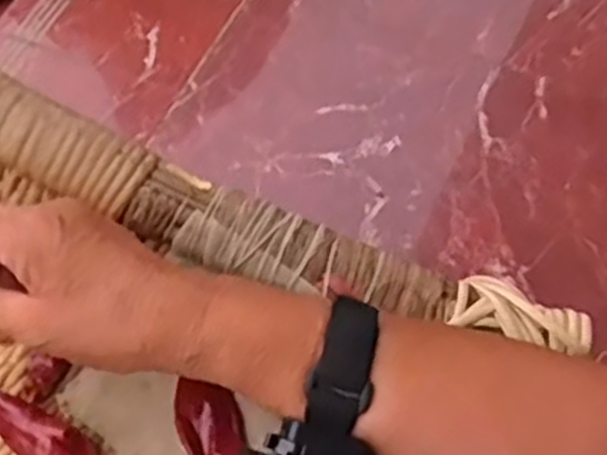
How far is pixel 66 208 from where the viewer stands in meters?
0.389

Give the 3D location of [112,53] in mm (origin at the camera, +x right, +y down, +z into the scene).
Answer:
(-253, -229, 1174)

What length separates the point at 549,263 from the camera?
1001 millimetres

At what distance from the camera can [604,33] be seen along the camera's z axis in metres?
1.209

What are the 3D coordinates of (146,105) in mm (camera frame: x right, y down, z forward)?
(-199, -155, 1125)

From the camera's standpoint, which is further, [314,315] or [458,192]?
[458,192]

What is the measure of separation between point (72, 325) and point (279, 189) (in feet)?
2.244

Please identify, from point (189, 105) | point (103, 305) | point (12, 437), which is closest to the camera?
point (103, 305)

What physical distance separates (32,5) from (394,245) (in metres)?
0.622

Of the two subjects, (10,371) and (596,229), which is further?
(596,229)

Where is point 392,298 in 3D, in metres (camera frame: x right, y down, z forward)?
(0.045, 0.036, 0.442)

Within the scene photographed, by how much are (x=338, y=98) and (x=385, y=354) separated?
784mm

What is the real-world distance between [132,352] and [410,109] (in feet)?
2.593

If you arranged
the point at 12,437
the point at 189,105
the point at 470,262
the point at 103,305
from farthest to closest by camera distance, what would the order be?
the point at 189,105, the point at 470,262, the point at 12,437, the point at 103,305

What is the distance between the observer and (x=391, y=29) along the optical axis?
46.29 inches

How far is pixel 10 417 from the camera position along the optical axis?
0.431 metres

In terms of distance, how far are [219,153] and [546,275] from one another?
421 millimetres

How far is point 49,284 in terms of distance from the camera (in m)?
0.372

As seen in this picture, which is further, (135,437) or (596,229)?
(596,229)

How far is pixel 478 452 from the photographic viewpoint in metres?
0.369

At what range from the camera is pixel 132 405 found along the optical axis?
0.448 metres

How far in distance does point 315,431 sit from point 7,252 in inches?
5.98

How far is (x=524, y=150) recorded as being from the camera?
1.083 metres
